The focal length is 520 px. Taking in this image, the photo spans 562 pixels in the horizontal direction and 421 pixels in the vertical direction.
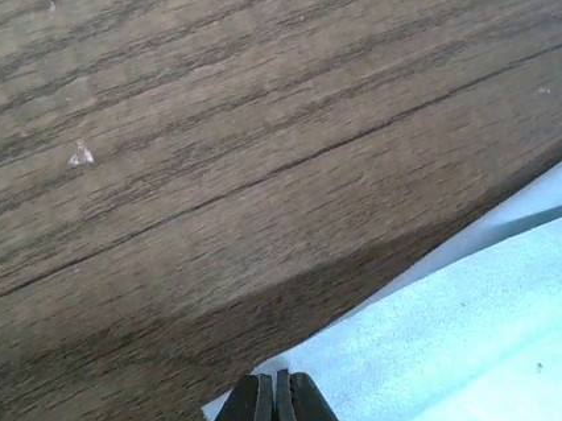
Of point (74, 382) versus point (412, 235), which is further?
point (412, 235)

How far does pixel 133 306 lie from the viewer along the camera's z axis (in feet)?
0.377

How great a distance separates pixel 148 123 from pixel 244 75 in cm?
2.8

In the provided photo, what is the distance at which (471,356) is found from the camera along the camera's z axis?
12.7 cm

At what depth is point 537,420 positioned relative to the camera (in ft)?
0.432

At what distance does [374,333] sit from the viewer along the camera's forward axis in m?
0.123

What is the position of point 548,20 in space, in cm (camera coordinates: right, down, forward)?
(8.4, -6.0, 16.3)

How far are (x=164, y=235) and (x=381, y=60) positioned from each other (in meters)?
0.077

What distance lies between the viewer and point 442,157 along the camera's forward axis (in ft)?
0.470

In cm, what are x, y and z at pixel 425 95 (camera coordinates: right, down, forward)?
(4.0, -3.2, 14.6)

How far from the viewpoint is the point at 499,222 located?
13.9 cm

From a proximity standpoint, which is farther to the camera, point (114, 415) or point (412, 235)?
point (412, 235)

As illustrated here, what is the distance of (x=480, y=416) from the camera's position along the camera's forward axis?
12.8 centimetres

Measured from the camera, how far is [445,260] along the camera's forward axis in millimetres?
133

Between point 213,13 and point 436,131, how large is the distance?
0.068 m

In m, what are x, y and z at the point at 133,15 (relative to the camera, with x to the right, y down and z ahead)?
(-0.037, -0.049, 0.129)

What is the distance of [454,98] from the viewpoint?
0.486ft

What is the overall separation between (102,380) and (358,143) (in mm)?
85

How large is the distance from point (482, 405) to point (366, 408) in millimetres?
32

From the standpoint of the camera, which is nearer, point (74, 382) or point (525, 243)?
point (74, 382)
